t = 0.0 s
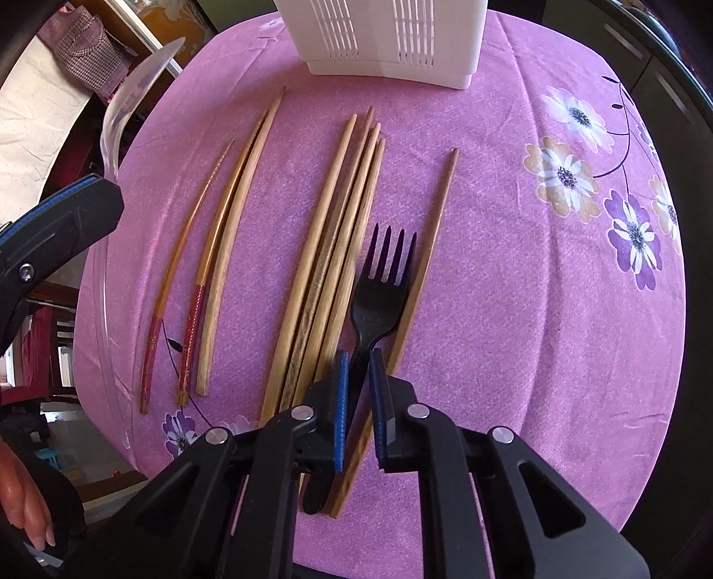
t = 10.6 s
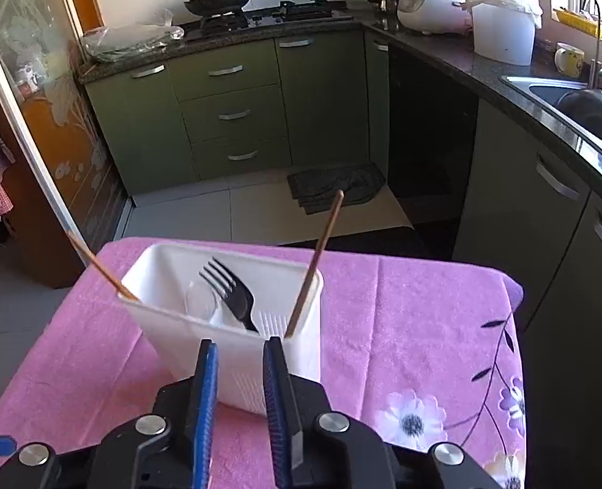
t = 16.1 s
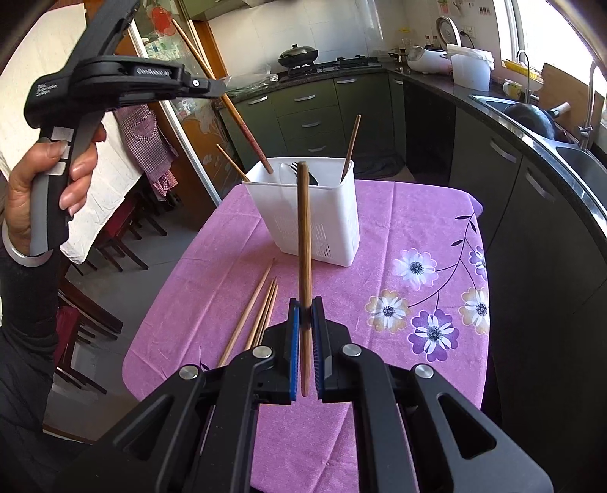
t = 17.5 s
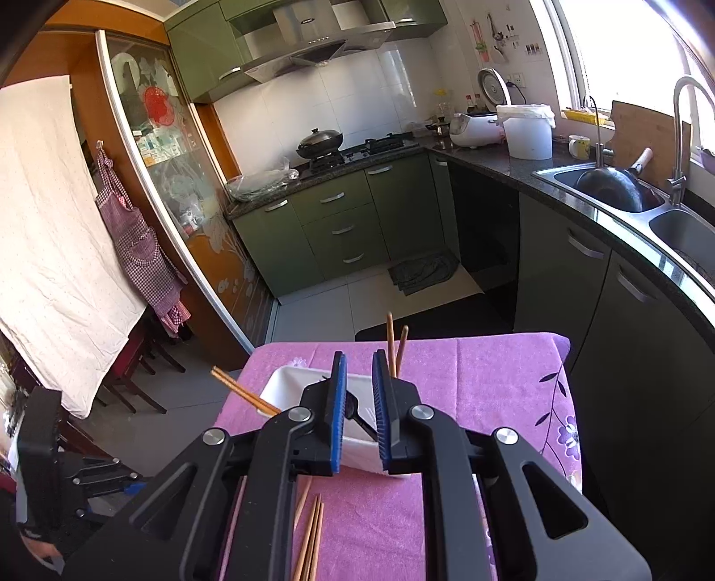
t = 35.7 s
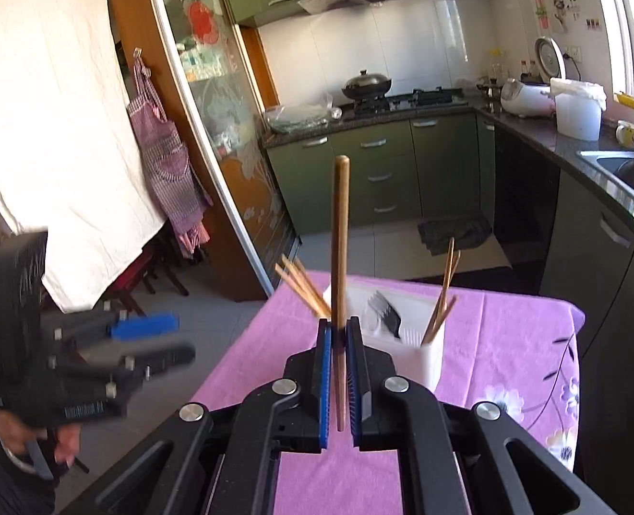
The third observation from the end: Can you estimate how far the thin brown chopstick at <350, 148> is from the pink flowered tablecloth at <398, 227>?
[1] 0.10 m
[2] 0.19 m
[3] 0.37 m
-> [2]
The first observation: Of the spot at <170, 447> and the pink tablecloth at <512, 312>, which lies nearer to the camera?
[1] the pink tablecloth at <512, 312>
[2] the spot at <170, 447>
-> [1]
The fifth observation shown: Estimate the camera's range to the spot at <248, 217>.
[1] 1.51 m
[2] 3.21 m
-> [1]
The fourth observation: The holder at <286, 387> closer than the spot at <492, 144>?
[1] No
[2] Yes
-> [2]
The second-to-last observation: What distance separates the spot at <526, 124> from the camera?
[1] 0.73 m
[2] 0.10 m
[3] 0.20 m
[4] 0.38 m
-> [1]
